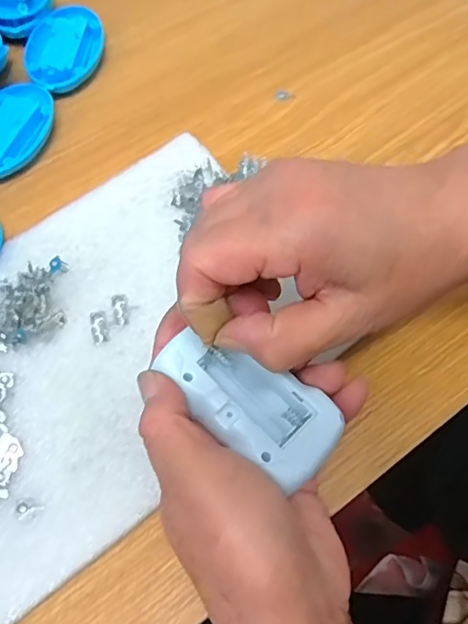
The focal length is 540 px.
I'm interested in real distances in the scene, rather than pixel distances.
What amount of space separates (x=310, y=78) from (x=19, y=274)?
26.3 cm

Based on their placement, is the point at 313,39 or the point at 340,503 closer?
the point at 340,503

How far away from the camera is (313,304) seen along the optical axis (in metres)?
0.220

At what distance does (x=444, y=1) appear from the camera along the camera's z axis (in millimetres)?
479

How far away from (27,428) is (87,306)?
0.255 feet

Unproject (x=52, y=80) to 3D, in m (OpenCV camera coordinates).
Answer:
(-0.130, -0.164, 0.404)

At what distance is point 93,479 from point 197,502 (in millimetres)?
100

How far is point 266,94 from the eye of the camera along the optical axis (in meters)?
0.423

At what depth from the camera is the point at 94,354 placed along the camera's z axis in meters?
0.301

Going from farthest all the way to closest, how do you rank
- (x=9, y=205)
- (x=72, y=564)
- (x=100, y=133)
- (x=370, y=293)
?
1. (x=100, y=133)
2. (x=9, y=205)
3. (x=72, y=564)
4. (x=370, y=293)

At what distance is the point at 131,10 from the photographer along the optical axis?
0.475 metres

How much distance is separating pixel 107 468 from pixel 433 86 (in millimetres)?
361

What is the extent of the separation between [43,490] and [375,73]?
37.9 centimetres

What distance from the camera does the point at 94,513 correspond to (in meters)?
0.260

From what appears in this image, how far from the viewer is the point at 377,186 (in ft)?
0.705

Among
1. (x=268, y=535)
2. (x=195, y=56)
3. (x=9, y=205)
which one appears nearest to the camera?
(x=268, y=535)

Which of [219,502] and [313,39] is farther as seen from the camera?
[313,39]

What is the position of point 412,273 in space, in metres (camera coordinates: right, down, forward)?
(0.069, -0.014, 0.213)

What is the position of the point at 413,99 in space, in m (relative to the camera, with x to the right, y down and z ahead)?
(0.132, -0.154, 0.420)

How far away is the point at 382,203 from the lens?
21.1 cm

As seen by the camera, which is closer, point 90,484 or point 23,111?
point 90,484

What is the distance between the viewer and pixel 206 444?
0.206 meters

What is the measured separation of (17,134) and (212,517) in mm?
303
